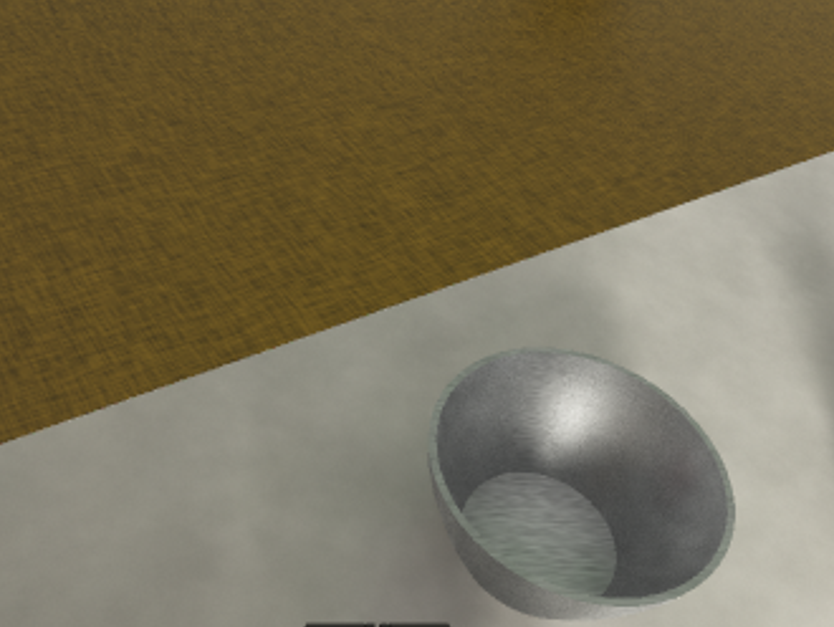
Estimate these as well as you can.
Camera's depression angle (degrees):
42
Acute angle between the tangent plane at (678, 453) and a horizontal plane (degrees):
72
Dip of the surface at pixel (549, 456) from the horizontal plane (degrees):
62
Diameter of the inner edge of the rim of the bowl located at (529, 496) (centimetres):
12
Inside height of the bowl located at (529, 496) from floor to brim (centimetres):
6
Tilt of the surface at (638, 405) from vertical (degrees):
16
